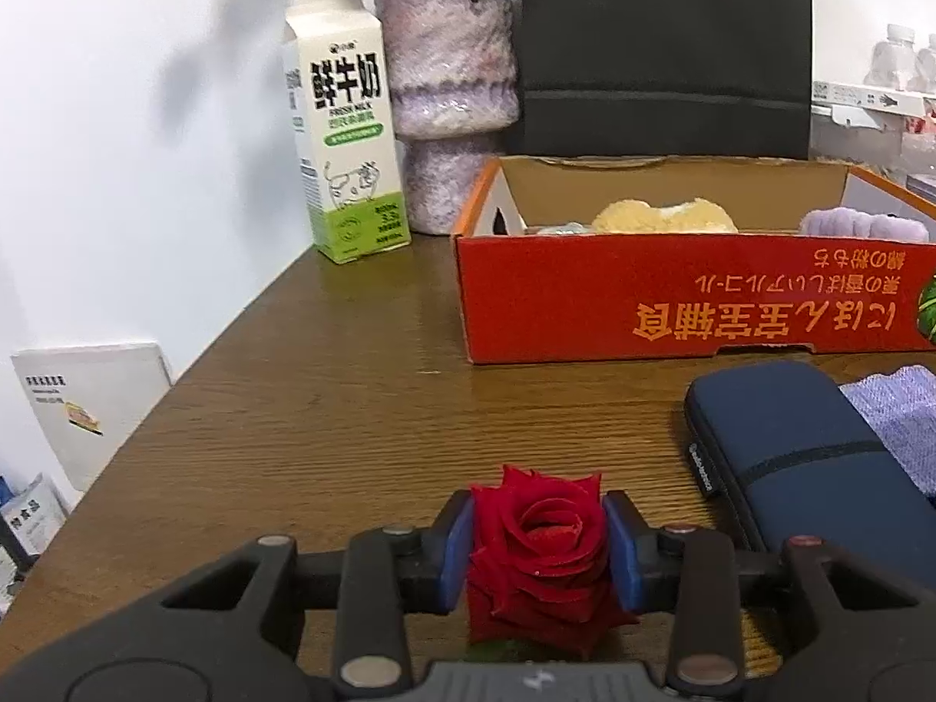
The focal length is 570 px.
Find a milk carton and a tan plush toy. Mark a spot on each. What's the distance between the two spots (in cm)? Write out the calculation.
Milk carton: pixel (332, 41), depth ≈ 38.7 cm
Tan plush toy: pixel (630, 213), depth ≈ 36.7 cm
Difference in the image plane ≈ 27.8 cm
Depth difference = 38.7 - 36.7 = 2.0 cm
Total distance = √(difference in the image plane² + depth difference²) = √(27.8² + 2.0²) = 27.9 cm
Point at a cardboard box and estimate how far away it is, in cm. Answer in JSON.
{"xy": [759, 286], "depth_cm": 27.8}
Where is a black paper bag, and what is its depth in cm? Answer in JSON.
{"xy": [665, 30], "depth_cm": 42.0}
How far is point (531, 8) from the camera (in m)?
0.42
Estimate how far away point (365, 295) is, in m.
0.41
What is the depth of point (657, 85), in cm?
44.5
